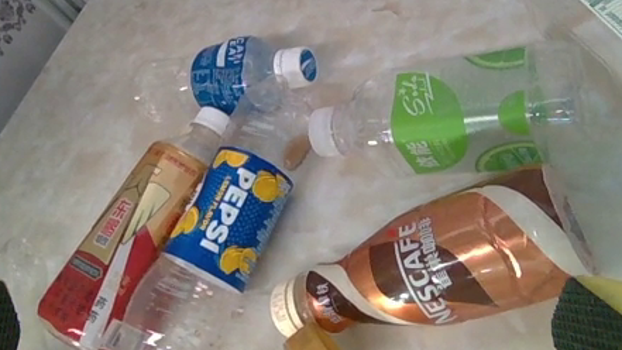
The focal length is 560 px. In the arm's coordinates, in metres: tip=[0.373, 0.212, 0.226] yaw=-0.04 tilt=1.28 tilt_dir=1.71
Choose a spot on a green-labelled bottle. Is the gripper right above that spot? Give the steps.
Green-labelled bottle: at (453, 122)
Spot straight below the gripper: below the picture
Offset right in the picture ≈ 0.012 m
Offset up in the picture ≈ 0.155 m
Picture right, in the arm's axes = (cos(yaw), sin(yaw)) = (cos(-0.04), sin(-0.04)) = (0.999, -0.040)
Picture up, in the arm's axes = (-sin(yaw), cos(yaw)) = (0.040, 0.999)
Move = offset right · picture right + offset up · picture up = 0.012 · (0.999, -0.040) + 0.155 · (0.040, 0.999) = (0.018, 0.154) m
New position = tip + move = (0.373, 0.212) + (0.018, 0.154) = (0.391, 0.366) m
Distance to move = √(0.018² + 0.154²) = 0.155 m
Lined up (within 0.02 m)? 0.155 ≥ 0.02, so no
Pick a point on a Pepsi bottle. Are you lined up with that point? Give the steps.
Pepsi bottle: at (227, 225)
Spot straight below the gripper: below the picture
Offset right in the picture ≈ -0.133 m
Offset up in the picture ≈ 0.141 m
Picture right, in the arm's axes = (cos(yaw), sin(yaw)) = (cos(-0.04), sin(-0.04)) = (0.999, -0.040)
Picture up, in the arm's axes = (-sin(yaw), cos(yaw)) = (0.040, 0.999)
Move = offset right · picture right + offset up · picture up = -0.133 · (0.999, -0.040) + 0.141 · (0.040, 0.999) = (-0.127, 0.146) m
New position = tip + move = (0.373, 0.212) + (-0.127, 0.146) = (0.246, 0.358) m
Distance to move = √((-0.127)² + 0.146²) = 0.194 m
Lined up (within 0.02 m)? 0.194 ≥ 0.02, so no
